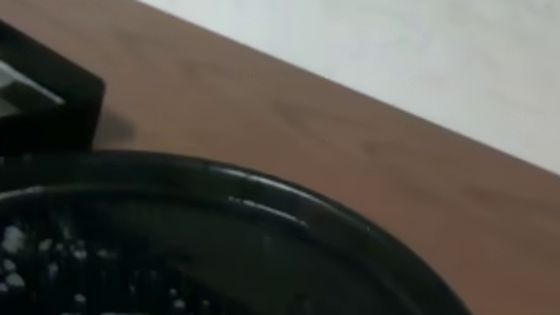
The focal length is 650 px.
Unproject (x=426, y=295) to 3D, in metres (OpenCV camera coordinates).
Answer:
(0.087, 0.082, 0.376)

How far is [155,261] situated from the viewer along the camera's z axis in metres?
0.381

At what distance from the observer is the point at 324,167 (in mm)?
522

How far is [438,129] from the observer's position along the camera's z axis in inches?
24.79

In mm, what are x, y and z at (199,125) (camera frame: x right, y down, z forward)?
(-62, -26, 547)

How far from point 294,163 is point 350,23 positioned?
0.205 meters

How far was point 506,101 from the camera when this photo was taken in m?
0.597

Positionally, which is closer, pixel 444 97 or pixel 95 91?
pixel 95 91

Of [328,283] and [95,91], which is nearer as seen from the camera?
[328,283]

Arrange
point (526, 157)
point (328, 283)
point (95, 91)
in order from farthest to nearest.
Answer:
point (526, 157)
point (95, 91)
point (328, 283)

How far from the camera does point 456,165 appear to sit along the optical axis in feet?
1.871

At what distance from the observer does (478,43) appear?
59.3 centimetres

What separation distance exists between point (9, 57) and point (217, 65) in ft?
0.628

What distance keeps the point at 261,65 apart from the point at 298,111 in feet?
0.340

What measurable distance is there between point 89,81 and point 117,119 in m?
0.055

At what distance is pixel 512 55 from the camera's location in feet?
1.902

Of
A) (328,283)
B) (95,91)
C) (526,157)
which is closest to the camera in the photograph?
(328,283)

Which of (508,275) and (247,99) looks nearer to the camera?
(508,275)

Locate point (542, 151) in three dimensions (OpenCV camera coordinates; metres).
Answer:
(0.252, -0.006, 0.594)

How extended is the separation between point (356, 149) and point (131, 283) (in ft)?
0.833

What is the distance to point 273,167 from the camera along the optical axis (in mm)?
509

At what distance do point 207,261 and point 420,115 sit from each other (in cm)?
33.5

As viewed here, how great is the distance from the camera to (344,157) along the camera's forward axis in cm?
54.3
